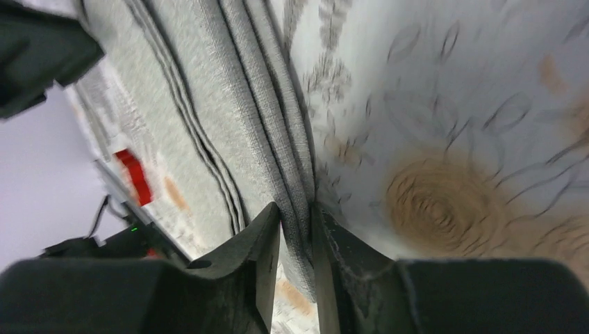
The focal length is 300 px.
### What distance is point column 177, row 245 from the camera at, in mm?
~422 millimetres.

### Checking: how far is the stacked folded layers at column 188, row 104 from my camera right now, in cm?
~18.4 centimetres.

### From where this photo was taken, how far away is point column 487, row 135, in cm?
~8.1 centimetres.

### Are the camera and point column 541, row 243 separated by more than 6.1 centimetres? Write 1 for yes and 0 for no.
1

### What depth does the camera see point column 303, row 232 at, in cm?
~14.7 centimetres.

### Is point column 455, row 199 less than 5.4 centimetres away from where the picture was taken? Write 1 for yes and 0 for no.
0

